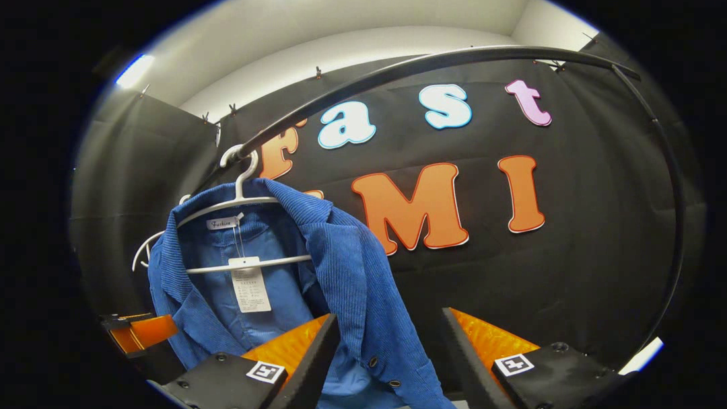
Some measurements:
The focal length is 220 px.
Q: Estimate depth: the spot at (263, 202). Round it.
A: 12in
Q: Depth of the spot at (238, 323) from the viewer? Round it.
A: 10in
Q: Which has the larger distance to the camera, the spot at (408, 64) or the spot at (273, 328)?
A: the spot at (273, 328)
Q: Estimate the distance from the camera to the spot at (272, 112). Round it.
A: 36in
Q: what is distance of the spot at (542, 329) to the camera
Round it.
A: 19in
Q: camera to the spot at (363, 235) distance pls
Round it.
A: 12in
